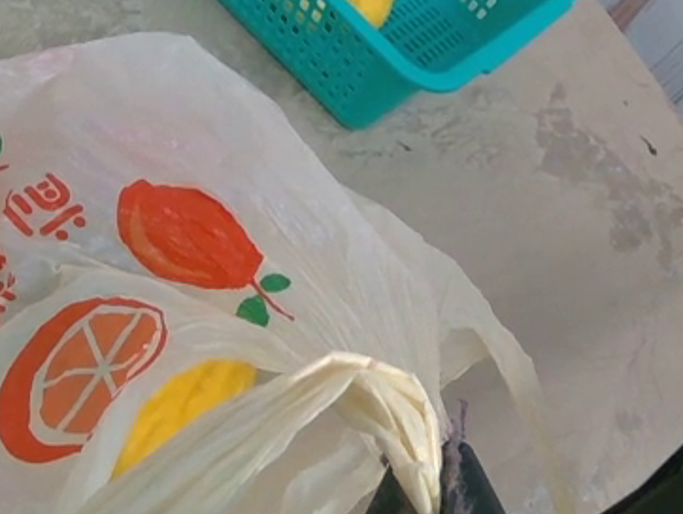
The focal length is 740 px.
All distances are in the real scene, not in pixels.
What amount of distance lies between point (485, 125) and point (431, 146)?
0.07 metres

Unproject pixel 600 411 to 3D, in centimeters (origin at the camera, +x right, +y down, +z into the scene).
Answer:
(18.1, 10.7, 50.1)

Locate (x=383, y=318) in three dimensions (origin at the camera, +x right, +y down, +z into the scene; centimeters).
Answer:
(1.8, 2.5, 30.1)

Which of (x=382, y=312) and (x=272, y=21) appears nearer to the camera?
(x=382, y=312)

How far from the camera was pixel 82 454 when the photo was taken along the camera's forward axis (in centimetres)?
22.1

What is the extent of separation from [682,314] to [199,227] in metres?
0.45

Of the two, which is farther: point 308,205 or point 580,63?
point 580,63

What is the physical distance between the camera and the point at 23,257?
262 millimetres

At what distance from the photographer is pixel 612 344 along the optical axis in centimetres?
53.4

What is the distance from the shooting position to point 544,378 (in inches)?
19.44

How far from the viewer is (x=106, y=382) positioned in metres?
0.23

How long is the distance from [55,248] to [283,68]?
0.985 feet

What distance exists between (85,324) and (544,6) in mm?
411

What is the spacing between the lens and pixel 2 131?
0.30m

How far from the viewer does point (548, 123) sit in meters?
0.63

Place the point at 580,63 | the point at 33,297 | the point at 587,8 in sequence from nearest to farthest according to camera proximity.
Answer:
the point at 33,297 → the point at 580,63 → the point at 587,8

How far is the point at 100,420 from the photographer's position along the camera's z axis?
0.23 metres

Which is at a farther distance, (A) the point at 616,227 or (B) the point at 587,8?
(B) the point at 587,8

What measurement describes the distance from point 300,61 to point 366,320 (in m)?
0.26

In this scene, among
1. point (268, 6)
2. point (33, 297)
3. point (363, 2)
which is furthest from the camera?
point (363, 2)

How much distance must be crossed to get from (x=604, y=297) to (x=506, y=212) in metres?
0.10

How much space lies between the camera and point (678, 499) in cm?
26.2

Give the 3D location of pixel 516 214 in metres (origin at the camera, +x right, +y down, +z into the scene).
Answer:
(0.135, -0.033, 0.558)
